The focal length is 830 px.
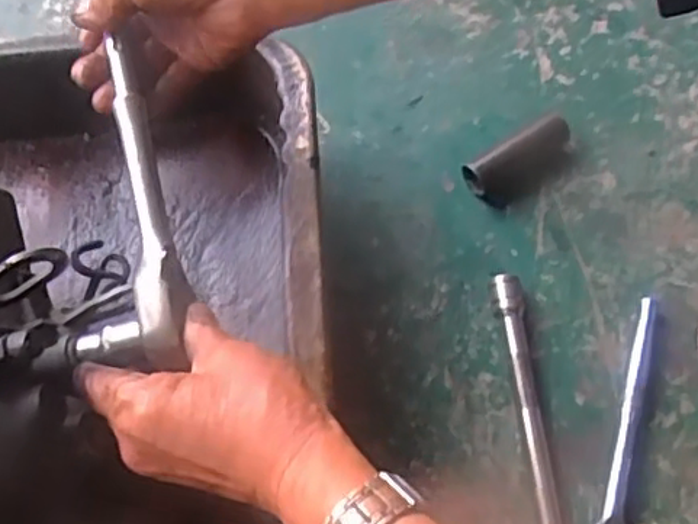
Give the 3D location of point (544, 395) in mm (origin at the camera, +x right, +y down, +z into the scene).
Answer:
(132, 90, 558)

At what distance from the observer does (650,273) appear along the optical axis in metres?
0.585

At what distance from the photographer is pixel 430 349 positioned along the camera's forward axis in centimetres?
56.7

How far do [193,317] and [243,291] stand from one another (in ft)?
0.578

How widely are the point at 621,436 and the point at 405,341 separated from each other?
151 millimetres

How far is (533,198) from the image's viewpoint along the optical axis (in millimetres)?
622

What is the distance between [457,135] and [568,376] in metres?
0.203

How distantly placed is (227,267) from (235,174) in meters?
0.075

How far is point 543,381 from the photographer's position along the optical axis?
562mm

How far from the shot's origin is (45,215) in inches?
24.13

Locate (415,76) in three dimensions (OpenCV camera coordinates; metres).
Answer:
(0.053, -0.147, 0.662)

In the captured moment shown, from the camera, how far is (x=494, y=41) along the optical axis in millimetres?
675

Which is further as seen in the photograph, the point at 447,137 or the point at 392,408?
the point at 447,137

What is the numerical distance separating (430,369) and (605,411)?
117 millimetres

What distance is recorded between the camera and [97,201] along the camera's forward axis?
0.624 metres

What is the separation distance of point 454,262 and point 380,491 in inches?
11.95

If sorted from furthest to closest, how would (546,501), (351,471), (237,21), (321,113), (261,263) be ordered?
(321,113)
(261,263)
(546,501)
(237,21)
(351,471)

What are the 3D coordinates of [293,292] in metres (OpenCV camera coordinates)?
(-0.032, 0.018, 0.472)

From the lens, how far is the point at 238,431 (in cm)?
33.9

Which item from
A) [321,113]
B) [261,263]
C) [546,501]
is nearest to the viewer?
[546,501]

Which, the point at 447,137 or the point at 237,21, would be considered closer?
the point at 237,21

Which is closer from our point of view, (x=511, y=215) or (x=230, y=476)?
(x=230, y=476)

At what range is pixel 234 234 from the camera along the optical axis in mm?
603
